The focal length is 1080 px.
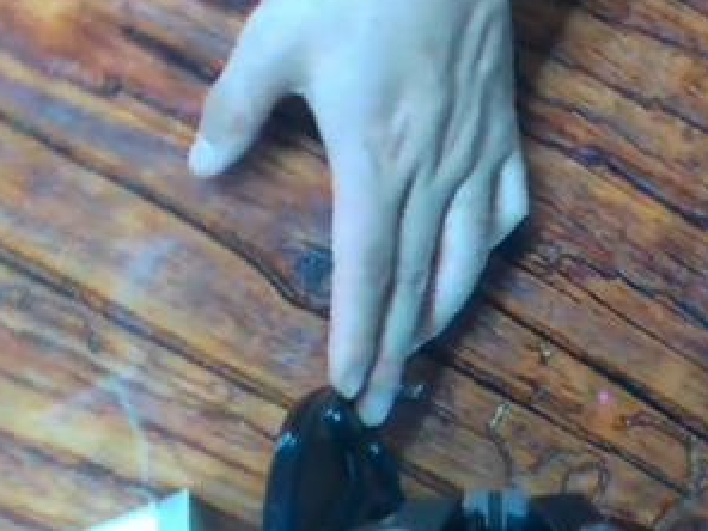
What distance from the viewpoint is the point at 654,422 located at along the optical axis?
44.1cm

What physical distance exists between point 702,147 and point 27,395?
0.277 meters

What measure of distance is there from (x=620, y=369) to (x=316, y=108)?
0.174 m

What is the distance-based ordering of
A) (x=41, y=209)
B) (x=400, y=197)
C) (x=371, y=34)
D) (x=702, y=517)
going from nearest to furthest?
(x=371, y=34)
(x=400, y=197)
(x=41, y=209)
(x=702, y=517)

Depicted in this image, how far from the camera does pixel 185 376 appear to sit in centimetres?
41.6

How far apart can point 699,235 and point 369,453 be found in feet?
0.546

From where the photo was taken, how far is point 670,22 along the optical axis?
0.431 metres

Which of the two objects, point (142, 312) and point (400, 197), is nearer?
point (400, 197)

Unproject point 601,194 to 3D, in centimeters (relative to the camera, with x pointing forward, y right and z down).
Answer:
(43.2, 10.0, -2.9)

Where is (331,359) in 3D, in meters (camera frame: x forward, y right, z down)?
(0.381, -0.008, 0.033)

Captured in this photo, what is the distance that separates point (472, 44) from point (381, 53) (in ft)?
0.111

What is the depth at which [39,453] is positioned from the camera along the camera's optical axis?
16.24 inches

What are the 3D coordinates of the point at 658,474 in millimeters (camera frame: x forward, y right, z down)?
(443, 127, 88)

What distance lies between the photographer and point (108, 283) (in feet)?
1.348

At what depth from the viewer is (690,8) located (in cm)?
43.1

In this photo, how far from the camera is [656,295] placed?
1.436 ft

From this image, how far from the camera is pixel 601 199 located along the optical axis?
17.01 inches

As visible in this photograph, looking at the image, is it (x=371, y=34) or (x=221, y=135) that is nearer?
(x=371, y=34)

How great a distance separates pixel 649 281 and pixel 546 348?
0.052 m

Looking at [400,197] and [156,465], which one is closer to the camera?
[400,197]

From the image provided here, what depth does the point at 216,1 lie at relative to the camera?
0.409 metres

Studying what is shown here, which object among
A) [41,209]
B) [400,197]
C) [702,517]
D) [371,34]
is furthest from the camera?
[702,517]

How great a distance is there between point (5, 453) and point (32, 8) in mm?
157
